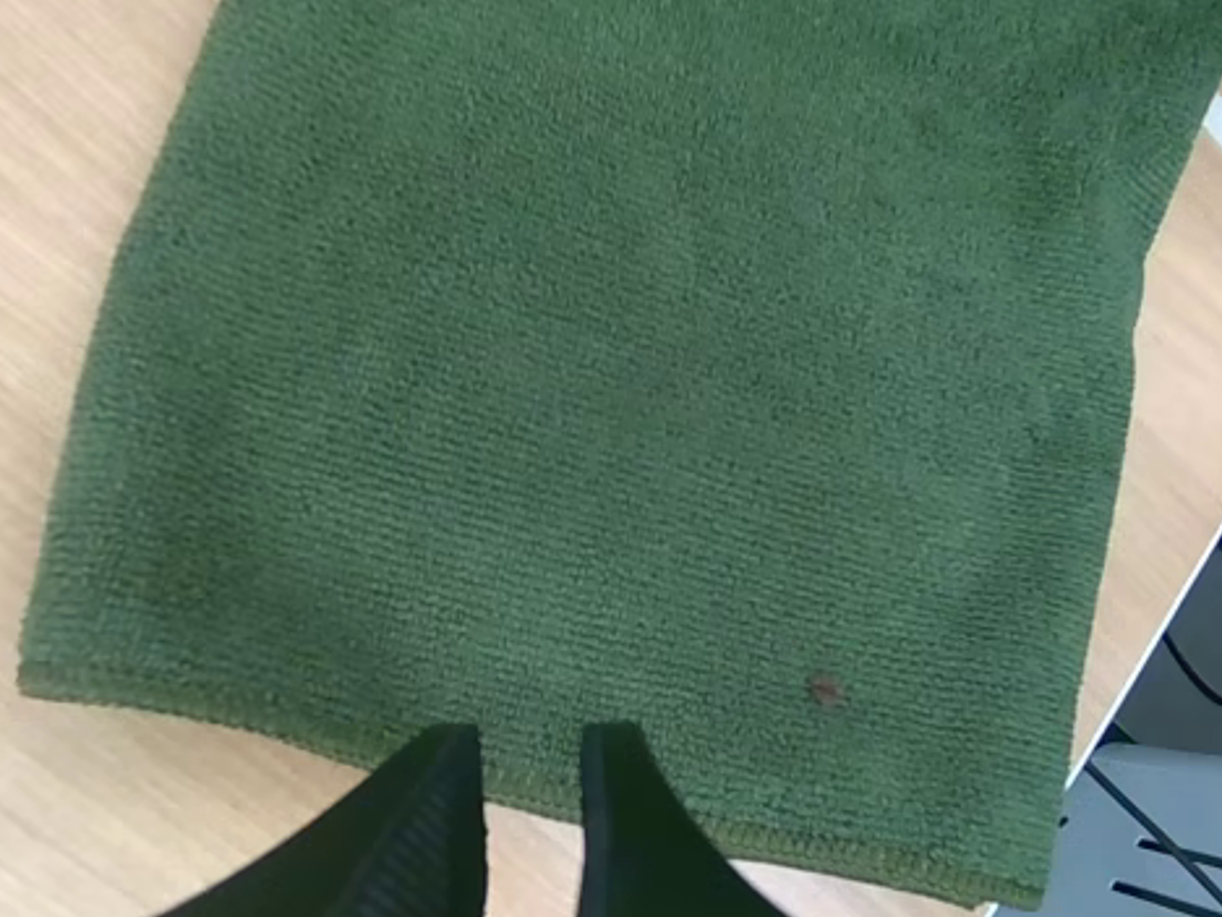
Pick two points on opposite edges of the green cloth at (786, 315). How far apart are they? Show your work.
Actual span ≈ 20.0 cm
Edges: (155, 168), (1129, 395)
Apparent span = √((1129 − 155)² + (395 − 168)²) = 1000 px
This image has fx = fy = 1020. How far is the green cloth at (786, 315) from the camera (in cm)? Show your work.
Depth = focal length × actual span / apparent span = 1020 × 20.0 / 1000 = 20.4 cm
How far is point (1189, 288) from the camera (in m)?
0.256
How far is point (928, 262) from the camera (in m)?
0.216
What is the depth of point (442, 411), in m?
0.183
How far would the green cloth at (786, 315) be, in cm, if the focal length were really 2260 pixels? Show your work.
Depth = focal length × actual span / apparent span = 2260 × 20.0 / 1000 = 45.2 cm
